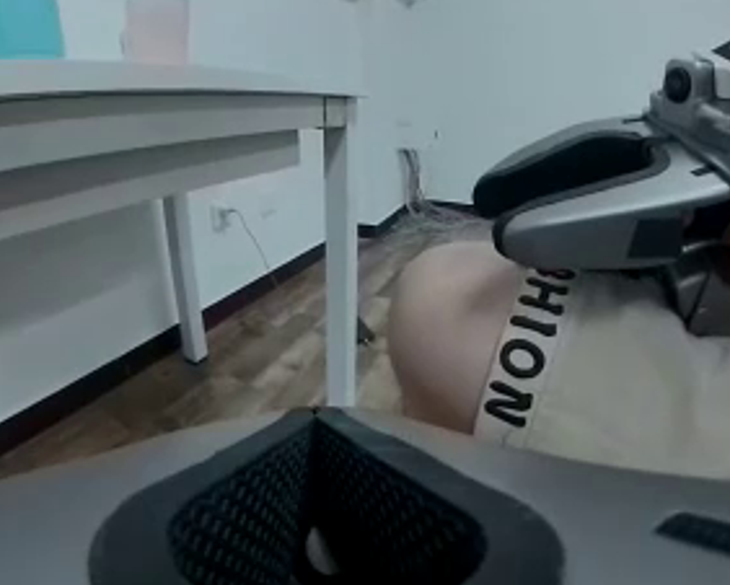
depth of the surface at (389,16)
2.05 metres, roughly.

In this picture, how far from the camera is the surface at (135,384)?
That's 1.04 metres.

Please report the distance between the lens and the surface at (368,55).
Around 1.97 metres.

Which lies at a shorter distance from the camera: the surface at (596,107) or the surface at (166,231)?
The closer one is the surface at (166,231).

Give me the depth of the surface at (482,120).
It's roughly 2.46 metres from the lens.

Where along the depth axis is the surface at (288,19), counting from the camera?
Its depth is about 1.33 metres.

